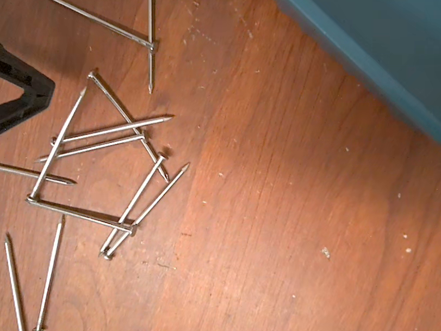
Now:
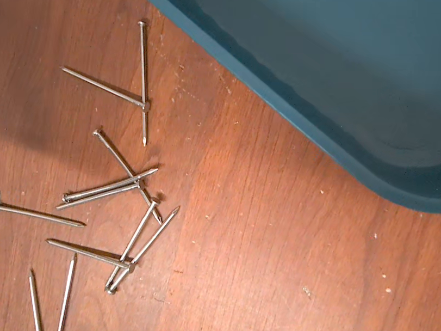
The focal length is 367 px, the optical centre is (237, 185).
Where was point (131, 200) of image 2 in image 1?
[132, 154]
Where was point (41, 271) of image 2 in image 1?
[19, 236]
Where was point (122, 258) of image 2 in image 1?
[121, 220]
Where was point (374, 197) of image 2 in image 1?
[400, 156]
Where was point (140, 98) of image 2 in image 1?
[146, 37]
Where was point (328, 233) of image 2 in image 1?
[351, 192]
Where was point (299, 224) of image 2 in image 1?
[321, 183]
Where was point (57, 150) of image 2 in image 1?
hidden
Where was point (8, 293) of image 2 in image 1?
out of view
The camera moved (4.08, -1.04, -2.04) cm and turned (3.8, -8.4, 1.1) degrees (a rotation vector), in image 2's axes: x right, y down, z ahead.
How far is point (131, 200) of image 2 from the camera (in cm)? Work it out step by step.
In image 1: (132, 154)
Lens distortion: small
Corrected for the turn = (132, 154) rotated by (-3.8, 8.4, -1.1) degrees = (188, 180)
Disparity in x = 188 − 131 = 57 px
Pixels from centre = 188 − 237 = -49 px
Depth = (focal length × move right − pixels from centre × move ahead) ÷ disparity = (367 × 4.08 − (-49) × (-2.04)) ÷ 57 = (1497.36 − 99.96) ÷ 57 = 1397.4 ÷ 57 = 24.5 cm
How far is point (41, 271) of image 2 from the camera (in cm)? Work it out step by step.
In image 1: (19, 236)
Lens distortion: small, but non-square pixels can throw off triangulation
Depth by eye ≈ 26.4 cm
